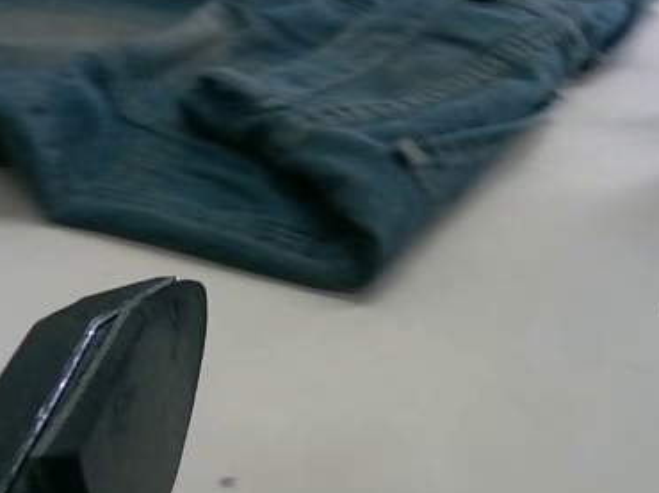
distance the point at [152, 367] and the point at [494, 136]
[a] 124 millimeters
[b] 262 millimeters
b
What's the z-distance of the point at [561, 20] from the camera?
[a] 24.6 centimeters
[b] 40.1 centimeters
b
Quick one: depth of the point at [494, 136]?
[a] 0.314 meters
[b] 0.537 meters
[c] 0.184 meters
a
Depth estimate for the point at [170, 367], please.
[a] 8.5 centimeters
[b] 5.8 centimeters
a
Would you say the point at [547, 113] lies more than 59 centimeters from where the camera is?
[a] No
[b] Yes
a
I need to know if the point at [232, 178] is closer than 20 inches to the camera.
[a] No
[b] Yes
b
